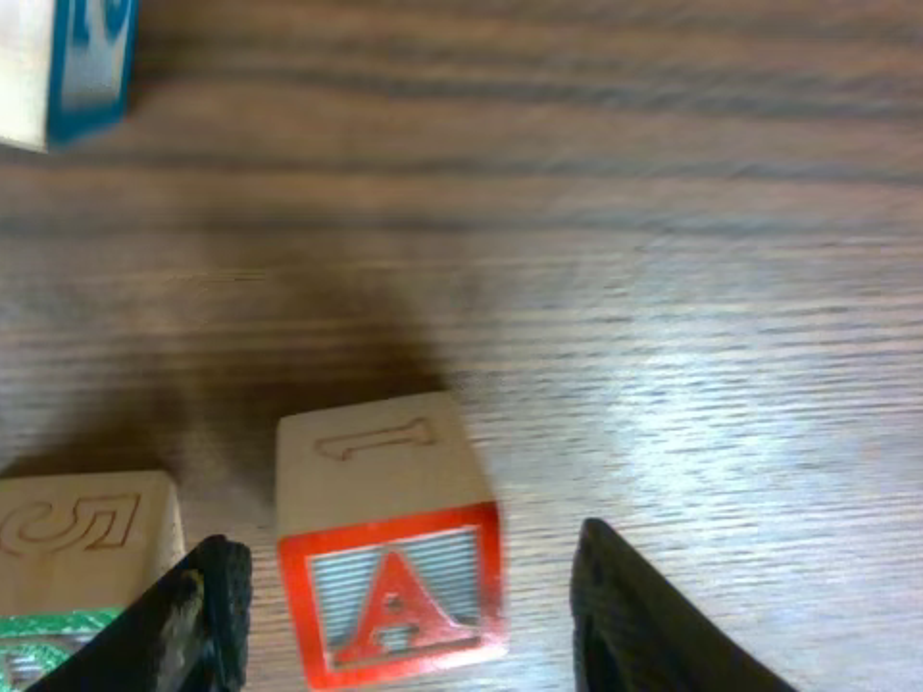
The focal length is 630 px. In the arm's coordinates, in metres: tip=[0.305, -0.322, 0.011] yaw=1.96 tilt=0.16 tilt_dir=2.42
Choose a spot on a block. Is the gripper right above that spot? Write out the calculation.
Block: at (391, 560)
Going straight down, the gripper lands at: (382, 568)
Error right in the picture ≈ 0.000 m
Error up in the picture ≈ 0.010 m
Picture right, in the arm's axes = (cos(yaw), sin(yaw)) = (cos(1.96), sin(1.96)) = (-0.379, 0.925)
Picture up, in the arm's axes = (-sin(yaw), cos(yaw)) = (-0.925, -0.379)
Move = error right * picture right + error up * picture up = 0.000 * (-0.379, 0.925) + 0.010 * (-0.925, -0.379) = (-0.009, -0.004) m
Goal = tip + move = (0.305, -0.322) + (-0.009, -0.004) = (0.296, -0.326) m
Length of the move = sqrt((-0.009)^2 + (-0.004)^2) = 0.010 m
Lined up (within 0.02 m)? 0.010 < 0.02, so yes
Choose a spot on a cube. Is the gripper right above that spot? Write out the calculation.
Cube: at (66, 541)
Going straight down, the gripper lands at: (382, 568)
Error right in the picture ≈ -0.046 m
Error up in the picture ≈ 0.007 m
Picture right, in the arm's axes = (cos(yaw), sin(yaw)) = (cos(1.96), sin(1.96)) = (-0.379, 0.925)
Picture up, in the arm's axes = (-sin(yaw), cos(yaw)) = (-0.925, -0.379)
Move = error right * picture right + error up * picture up = -0.046 * (-0.379, 0.925) + 0.007 * (-0.925, -0.379) = (0.011, -0.045) m
Goal = tip + move = (0.305, -0.322) + (0.011, -0.045) = (0.316, -0.367) m
Length of the move = sqrt(0.011^2 + (-0.045)^2) = 0.046 m
Lined up (within 0.02 m)? 0.046 >= 0.02, so no
